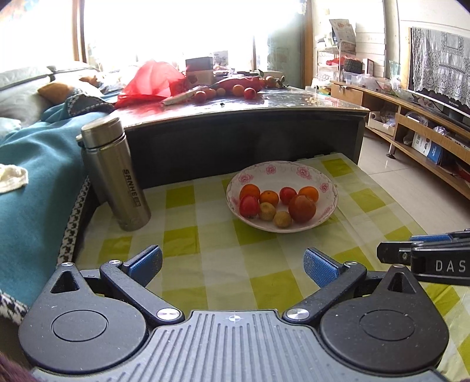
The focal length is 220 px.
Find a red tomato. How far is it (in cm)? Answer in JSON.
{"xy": [248, 203], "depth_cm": 31.8}
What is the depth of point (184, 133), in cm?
37.8
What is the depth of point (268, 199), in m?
0.341
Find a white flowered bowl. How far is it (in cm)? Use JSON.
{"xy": [268, 175], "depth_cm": 41.2}
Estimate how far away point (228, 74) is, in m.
0.676
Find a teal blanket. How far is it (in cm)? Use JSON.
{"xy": [59, 181], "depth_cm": 27.7}
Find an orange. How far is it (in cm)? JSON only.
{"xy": [270, 197], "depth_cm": 34.2}
